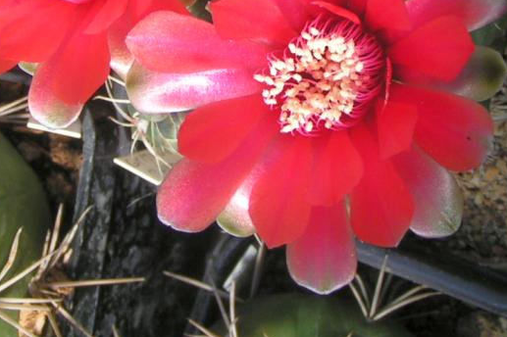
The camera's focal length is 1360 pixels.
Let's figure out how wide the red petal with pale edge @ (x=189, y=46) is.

0.3in

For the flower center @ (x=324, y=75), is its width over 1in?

No

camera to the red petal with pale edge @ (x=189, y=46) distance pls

6.5in

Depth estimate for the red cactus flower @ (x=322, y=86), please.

6.5in

